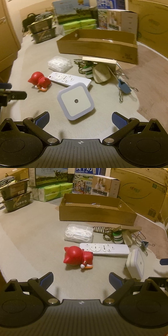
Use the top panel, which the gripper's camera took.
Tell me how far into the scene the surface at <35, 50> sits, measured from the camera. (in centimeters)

53.4 cm

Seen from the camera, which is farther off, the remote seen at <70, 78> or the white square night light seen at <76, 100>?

The remote

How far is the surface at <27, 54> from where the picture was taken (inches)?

20.1 in

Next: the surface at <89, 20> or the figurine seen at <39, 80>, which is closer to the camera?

The figurine seen at <39, 80>

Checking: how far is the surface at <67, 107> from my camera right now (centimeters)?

17.9 cm

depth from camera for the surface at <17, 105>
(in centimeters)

23.6 cm

